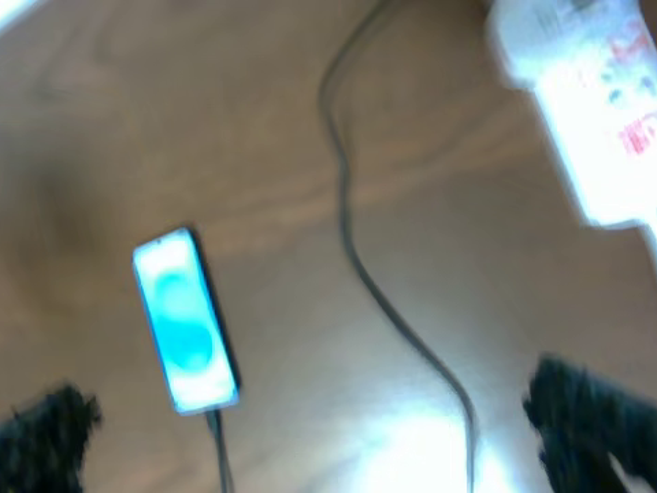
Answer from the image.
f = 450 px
| lens-to-pixel (x=297, y=232) distance | 37.6 cm |
| lens-to-pixel (x=649, y=86) distance | 28.1 cm |
| lens-to-pixel (x=348, y=152) distance | 36.1 cm |
| lens-to-pixel (x=656, y=184) distance | 27.8 cm |
| lens-to-pixel (x=226, y=381) distance | 39.1 cm |
| lens-to-pixel (x=22, y=255) distance | 47.7 cm |
| pixel (x=492, y=169) depth from viewpoint | 32.9 cm |
| pixel (x=492, y=169) / pixel (x=22, y=255) distance | 49.3 cm |
